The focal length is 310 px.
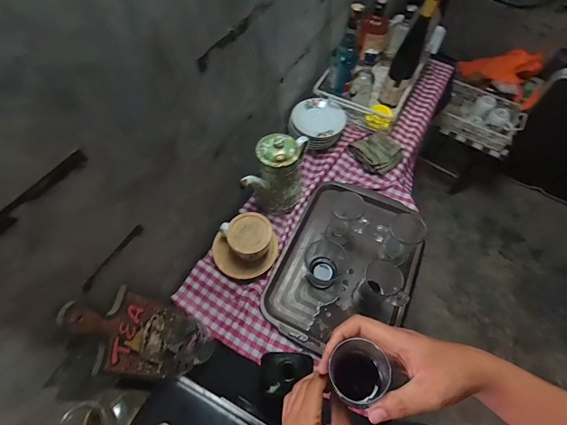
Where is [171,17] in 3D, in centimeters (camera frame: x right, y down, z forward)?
(-14.3, -24.9, 39.5)

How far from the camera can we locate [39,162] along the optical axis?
0.33 meters

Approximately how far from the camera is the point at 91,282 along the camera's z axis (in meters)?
0.47

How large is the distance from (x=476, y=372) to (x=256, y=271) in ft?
1.64

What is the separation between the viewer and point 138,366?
21.50 inches

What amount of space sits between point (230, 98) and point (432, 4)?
1.757 feet

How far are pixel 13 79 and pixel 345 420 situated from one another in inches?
17.62

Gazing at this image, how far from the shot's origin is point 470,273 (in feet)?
4.94

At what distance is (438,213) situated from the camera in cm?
174.9

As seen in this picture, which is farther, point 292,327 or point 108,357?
point 292,327

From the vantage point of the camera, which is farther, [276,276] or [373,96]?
[373,96]

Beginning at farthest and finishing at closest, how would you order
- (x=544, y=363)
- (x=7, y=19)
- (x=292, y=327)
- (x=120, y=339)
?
(x=544, y=363) > (x=292, y=327) > (x=120, y=339) > (x=7, y=19)

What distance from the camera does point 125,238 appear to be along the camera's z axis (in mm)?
508

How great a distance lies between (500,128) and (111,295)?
5.093 feet

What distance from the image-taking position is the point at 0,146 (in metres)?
0.29

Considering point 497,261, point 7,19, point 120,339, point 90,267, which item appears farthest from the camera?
point 497,261

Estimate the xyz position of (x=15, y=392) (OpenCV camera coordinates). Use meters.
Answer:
(-0.369, 0.248, 0.427)

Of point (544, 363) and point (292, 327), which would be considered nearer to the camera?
point (292, 327)

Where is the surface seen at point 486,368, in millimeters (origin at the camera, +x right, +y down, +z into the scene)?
(191, 147, 291)

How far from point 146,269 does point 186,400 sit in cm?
27.6

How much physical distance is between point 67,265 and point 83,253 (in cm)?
2.5

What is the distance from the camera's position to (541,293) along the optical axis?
147.5cm

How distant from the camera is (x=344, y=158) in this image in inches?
35.28
